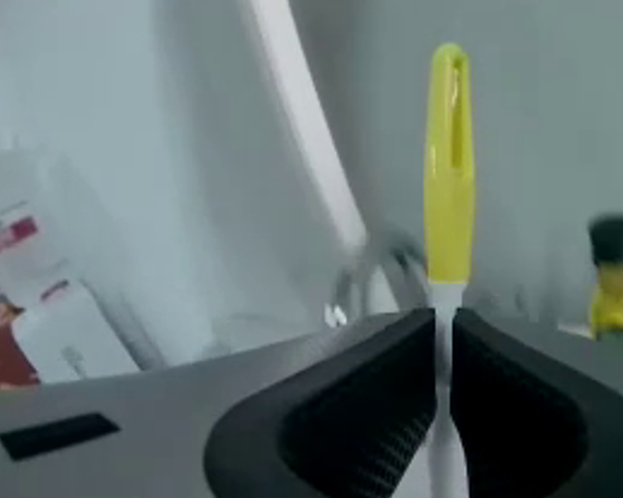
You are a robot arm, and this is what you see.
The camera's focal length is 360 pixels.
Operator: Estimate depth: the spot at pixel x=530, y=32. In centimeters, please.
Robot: Approximately 27.5 cm.
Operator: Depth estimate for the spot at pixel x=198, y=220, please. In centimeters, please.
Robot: Approximately 64.0 cm.
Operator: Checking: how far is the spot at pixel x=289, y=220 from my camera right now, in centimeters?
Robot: Approximately 54.5 cm.
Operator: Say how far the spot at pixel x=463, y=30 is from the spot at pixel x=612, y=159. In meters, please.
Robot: Approximately 0.225 m.
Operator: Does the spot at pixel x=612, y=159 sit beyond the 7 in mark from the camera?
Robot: Yes.
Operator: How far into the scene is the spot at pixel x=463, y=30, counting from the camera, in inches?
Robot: Approximately 12.6 in.
